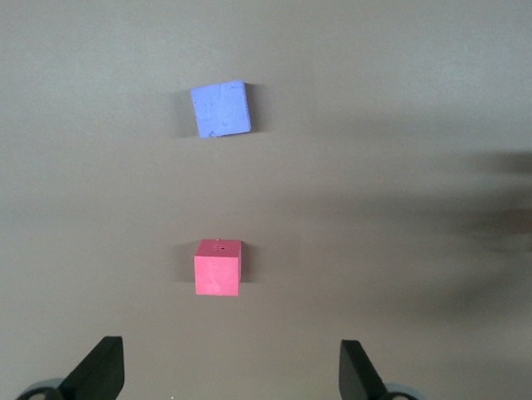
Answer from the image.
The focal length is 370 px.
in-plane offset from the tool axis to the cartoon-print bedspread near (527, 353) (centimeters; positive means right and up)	No cartoon-print bedspread visible
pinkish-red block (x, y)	(218, 269)
